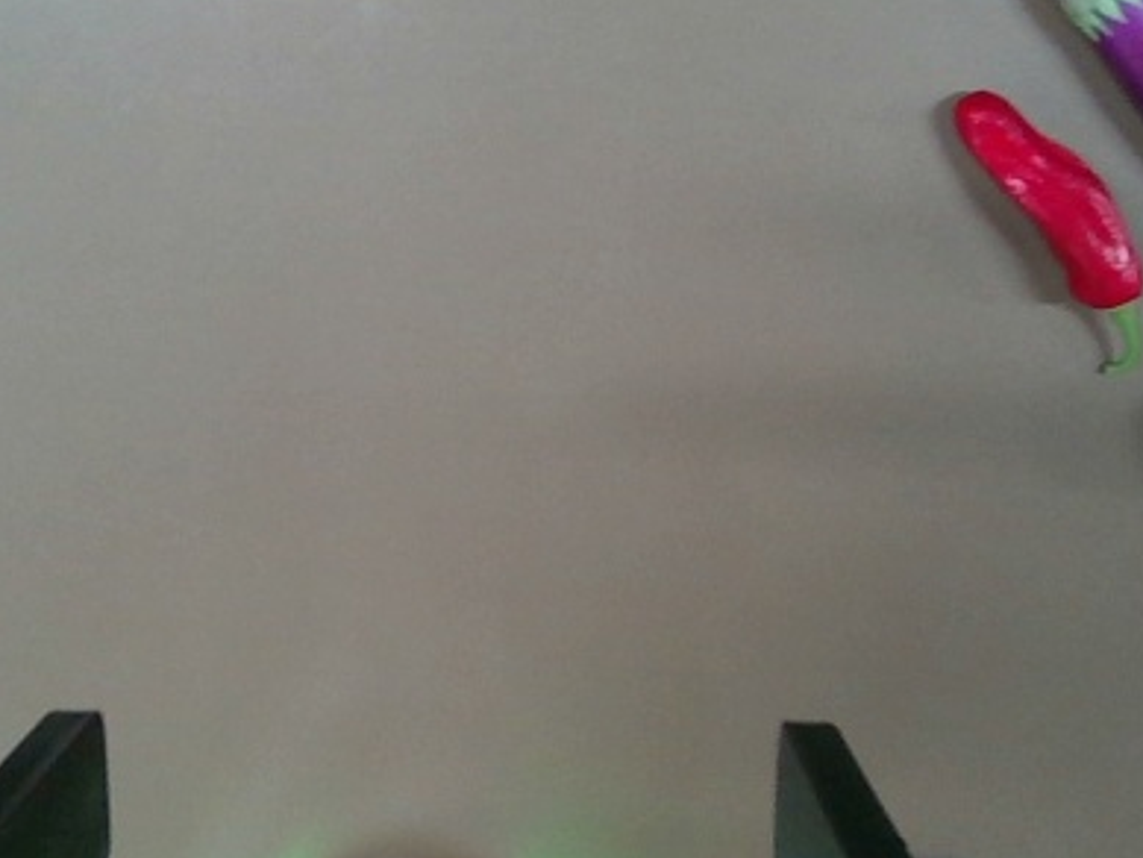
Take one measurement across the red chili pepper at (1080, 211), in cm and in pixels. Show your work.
Physical span: about 3.6 cm
Edge pixels: (1044, 234), (1109, 194)
Span in the image = sqrt((1109 - 1044)^2 + (234 - 194)^2) = 76 px
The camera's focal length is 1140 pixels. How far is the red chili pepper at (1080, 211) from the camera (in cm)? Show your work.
Depth = focal length * physical span / span in the image = 1140 * 3.6 / 76 = 54.0 cm
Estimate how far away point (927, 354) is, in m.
0.622
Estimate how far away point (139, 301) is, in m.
0.624
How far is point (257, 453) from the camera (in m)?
0.648
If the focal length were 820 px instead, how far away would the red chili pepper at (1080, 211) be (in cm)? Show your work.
Depth = focal length * physical span / span in the image = 820 * 3.6 / 76 = 38.8 cm
